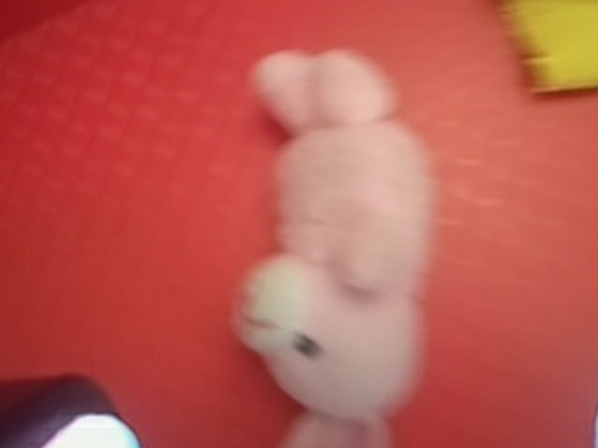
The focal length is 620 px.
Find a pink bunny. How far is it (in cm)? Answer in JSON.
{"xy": [332, 317], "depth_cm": 12.6}
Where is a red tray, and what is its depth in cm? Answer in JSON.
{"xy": [57, 143], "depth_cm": 16.7}
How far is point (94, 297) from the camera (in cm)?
16.0
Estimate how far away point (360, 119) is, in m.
0.136
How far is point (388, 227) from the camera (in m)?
0.130
